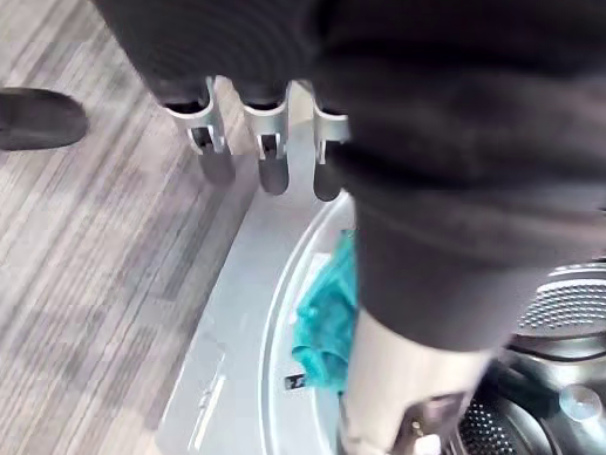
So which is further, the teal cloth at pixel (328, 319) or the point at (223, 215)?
The point at (223, 215)
